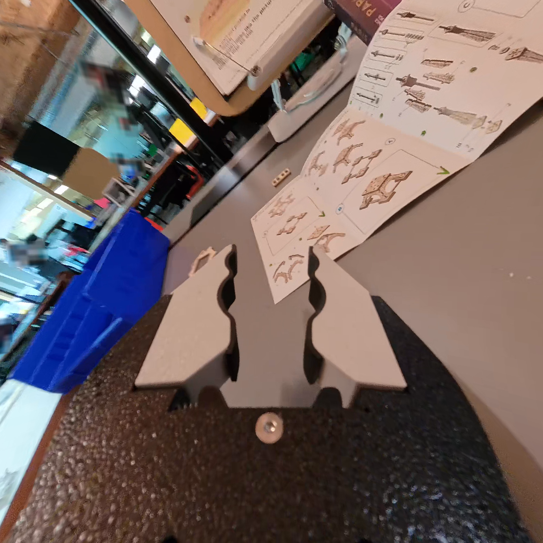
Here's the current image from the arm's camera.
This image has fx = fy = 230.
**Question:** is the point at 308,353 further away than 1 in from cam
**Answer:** Yes

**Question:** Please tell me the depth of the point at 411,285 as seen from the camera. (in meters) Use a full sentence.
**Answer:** The point at 411,285 sits 0.14 m from the camera.

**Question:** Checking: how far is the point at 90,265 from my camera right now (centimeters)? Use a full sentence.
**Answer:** The distance from the camera to the point at 90,265 is 54 cm.

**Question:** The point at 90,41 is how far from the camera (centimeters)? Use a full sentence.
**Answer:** The point at 90,41 appears at a camera distance of 468 cm.

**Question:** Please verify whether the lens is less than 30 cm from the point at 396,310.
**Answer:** Yes

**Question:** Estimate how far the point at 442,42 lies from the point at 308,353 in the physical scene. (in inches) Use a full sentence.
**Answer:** The direct distance between the point at 308,353 and the point at 442,42 works out to 10 in.

